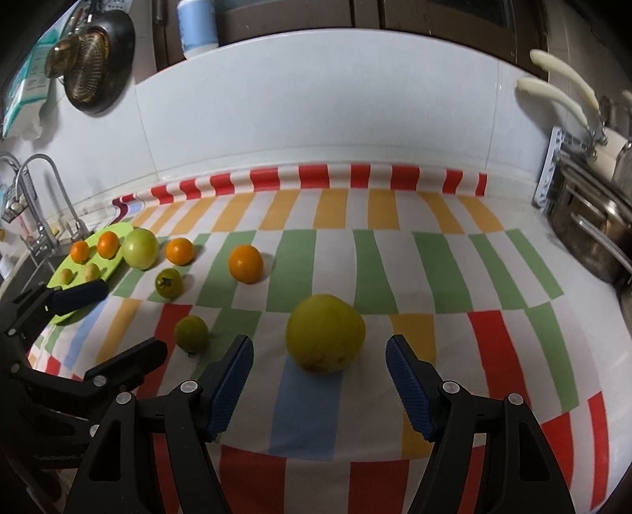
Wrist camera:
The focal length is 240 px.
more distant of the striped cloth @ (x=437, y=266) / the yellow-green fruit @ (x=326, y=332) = striped cloth
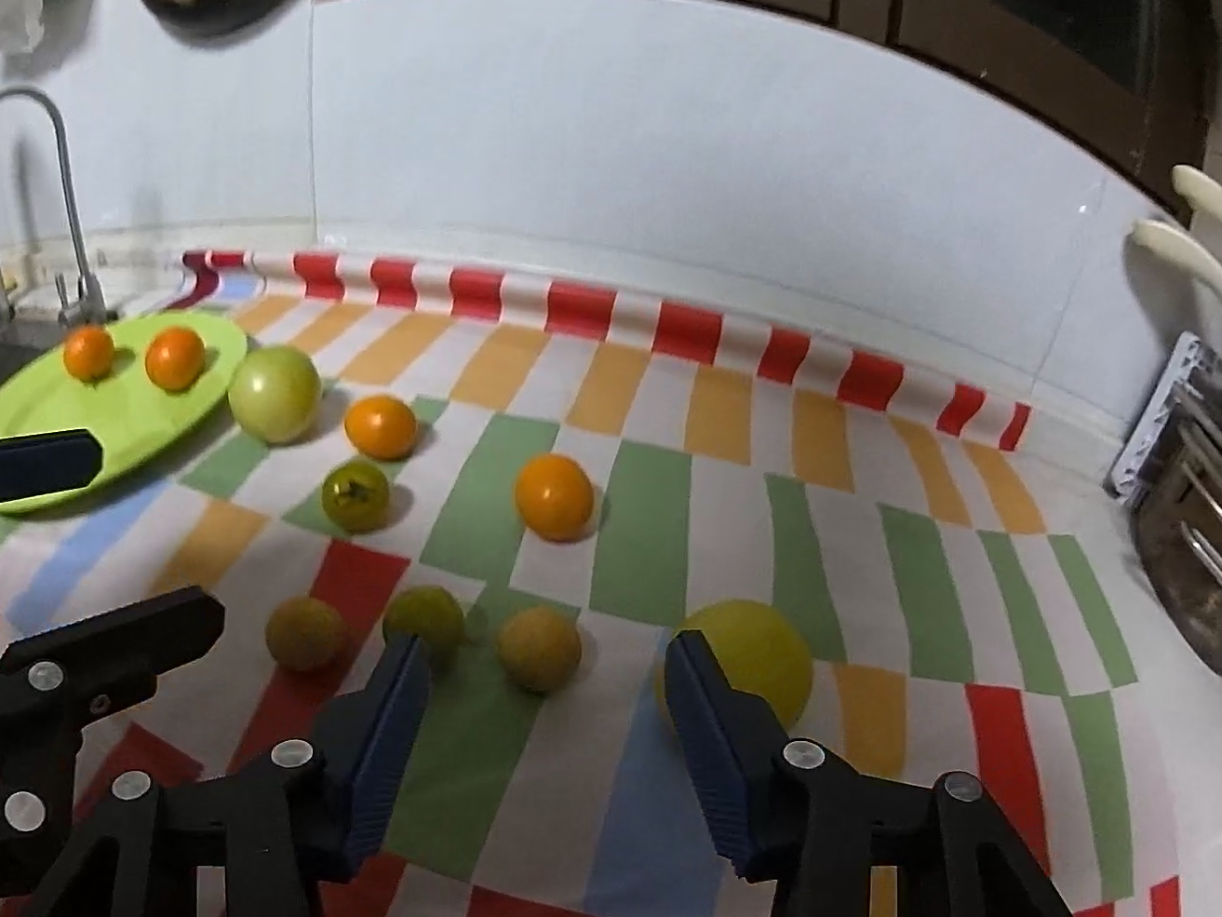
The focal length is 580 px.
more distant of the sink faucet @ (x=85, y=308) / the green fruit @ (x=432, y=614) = sink faucet
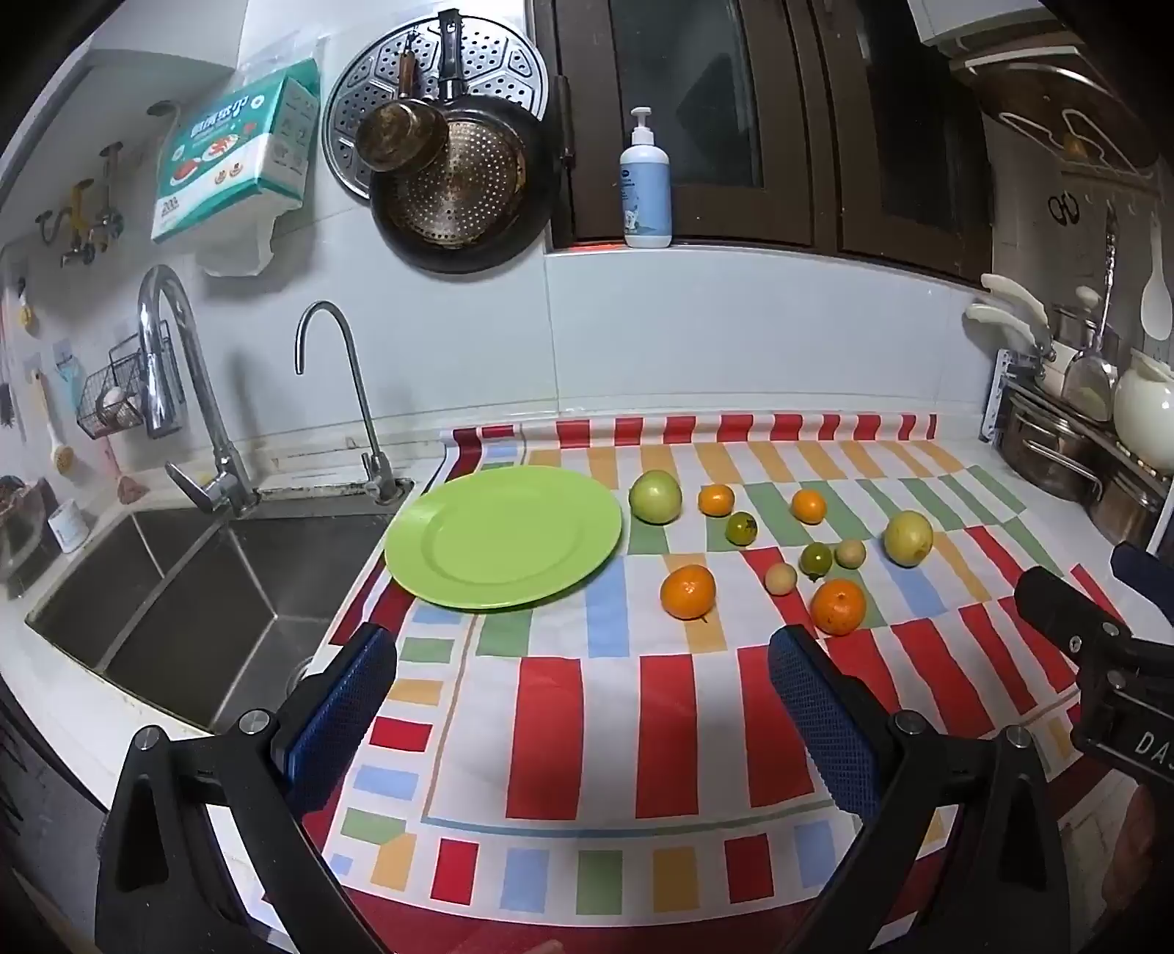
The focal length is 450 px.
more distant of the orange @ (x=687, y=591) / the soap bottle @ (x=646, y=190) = soap bottle
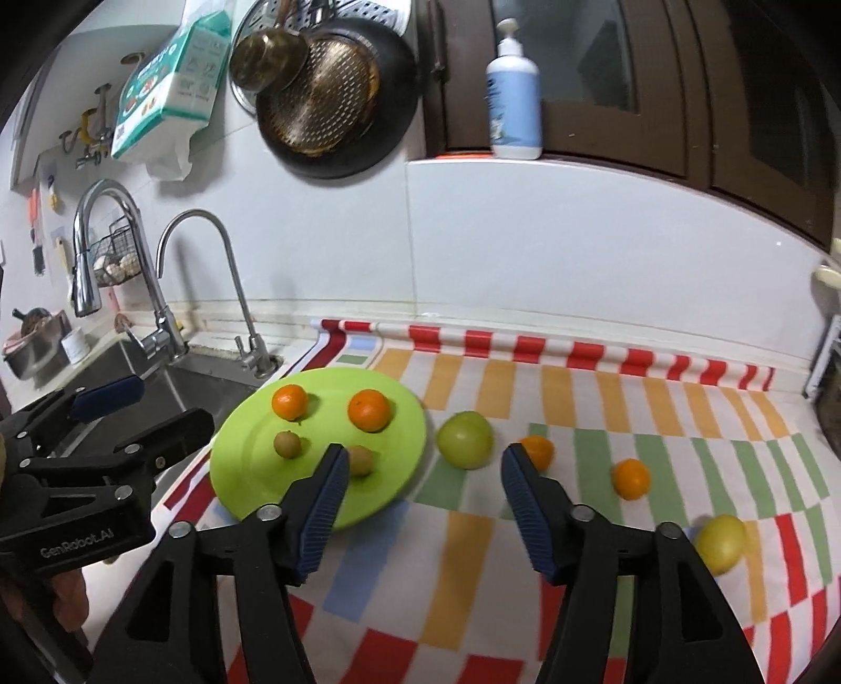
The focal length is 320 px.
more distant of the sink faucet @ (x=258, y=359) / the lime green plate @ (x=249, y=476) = sink faucet
